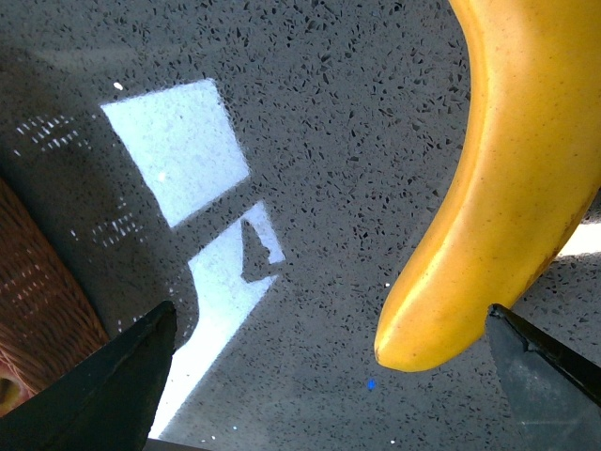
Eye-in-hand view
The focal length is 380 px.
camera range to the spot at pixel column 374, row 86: 143mm
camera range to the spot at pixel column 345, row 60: 143mm
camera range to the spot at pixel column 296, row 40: 147mm
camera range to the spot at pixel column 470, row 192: 114mm
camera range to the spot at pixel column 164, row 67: 175mm
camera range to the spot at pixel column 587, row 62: 88mm
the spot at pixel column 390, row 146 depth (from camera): 151mm
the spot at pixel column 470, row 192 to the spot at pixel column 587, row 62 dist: 42mm
